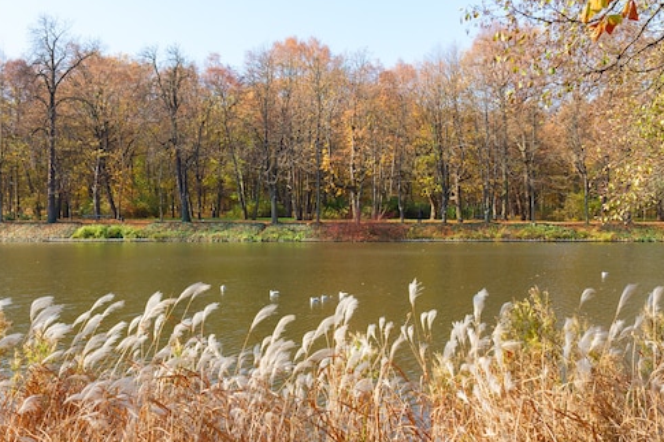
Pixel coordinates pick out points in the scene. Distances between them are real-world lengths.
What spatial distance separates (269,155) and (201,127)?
5.82 m

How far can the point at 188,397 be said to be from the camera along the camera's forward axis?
3741 millimetres

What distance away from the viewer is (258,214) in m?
55.5

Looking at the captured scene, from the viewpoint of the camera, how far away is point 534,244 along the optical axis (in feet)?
118

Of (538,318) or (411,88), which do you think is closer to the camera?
(538,318)

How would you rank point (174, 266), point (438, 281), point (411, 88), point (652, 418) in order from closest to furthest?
point (652, 418)
point (438, 281)
point (174, 266)
point (411, 88)

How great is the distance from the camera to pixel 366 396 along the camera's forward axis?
4253mm

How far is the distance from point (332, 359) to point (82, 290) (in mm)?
13978

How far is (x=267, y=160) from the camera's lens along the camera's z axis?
1897 inches

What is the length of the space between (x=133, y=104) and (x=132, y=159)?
17.5 feet

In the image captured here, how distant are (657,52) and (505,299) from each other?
338 inches

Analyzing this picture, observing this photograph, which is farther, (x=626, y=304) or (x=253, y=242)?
(x=253, y=242)

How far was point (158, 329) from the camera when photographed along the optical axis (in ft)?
16.8

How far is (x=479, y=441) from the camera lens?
3.81m

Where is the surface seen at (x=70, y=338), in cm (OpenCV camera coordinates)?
(-494, 222, 1106)

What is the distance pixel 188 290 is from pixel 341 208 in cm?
5106

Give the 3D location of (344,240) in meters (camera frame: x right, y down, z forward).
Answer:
(0.82, 1.28, 39.34)

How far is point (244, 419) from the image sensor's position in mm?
3498

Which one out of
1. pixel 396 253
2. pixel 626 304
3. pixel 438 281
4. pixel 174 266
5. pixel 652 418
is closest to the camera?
pixel 652 418

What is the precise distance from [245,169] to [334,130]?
9272 mm

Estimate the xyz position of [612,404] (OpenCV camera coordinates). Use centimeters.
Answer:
(193, 126, 407)

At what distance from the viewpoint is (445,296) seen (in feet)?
52.4

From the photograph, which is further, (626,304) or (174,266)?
(174,266)
